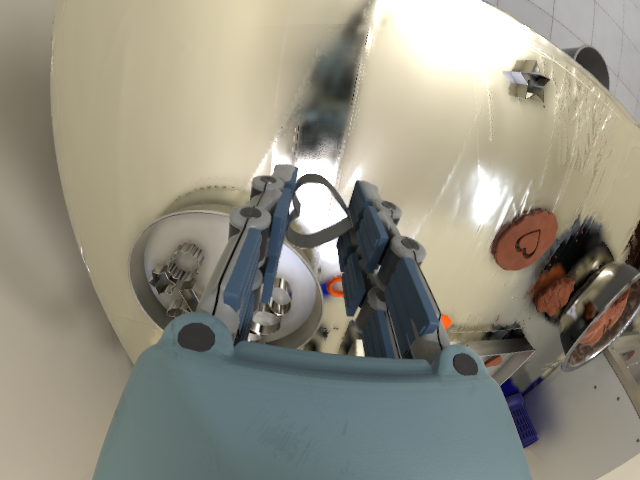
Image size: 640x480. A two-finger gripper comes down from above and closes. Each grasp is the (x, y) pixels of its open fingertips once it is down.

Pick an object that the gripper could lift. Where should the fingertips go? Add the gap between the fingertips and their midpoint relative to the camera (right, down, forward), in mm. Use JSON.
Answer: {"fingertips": [[506, 55], [542, 111]], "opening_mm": 71, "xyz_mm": [194, -147, 178]}

